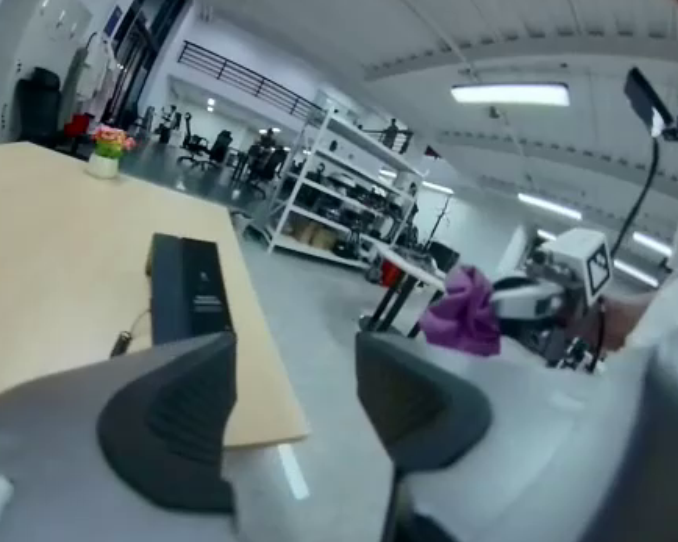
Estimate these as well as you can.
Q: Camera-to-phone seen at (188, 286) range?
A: About 0.30 metres.
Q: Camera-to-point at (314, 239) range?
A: About 3.14 metres.
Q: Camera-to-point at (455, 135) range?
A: About 3.49 metres.
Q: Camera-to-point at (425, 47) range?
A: About 1.75 metres.
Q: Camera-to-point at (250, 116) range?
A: About 5.97 metres.
